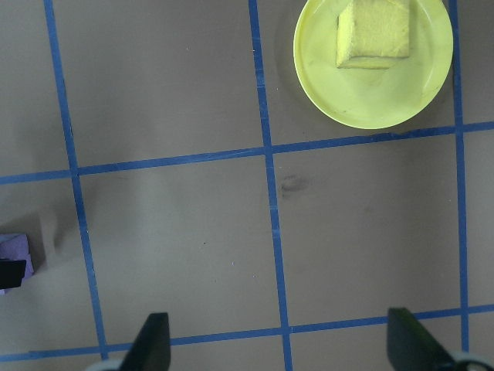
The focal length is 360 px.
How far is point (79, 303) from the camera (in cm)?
47.0
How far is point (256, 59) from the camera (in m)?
0.43
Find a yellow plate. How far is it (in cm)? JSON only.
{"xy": [363, 98], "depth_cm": 43.3}
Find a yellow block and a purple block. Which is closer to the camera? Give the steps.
Yellow block: pixel (373, 38), depth ≈ 36.7 cm
Purple block: pixel (14, 247), depth ≈ 43.2 cm
Compare the depths: 36.7 < 43.2
Closer to the camera: yellow block
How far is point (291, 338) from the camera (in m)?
0.48
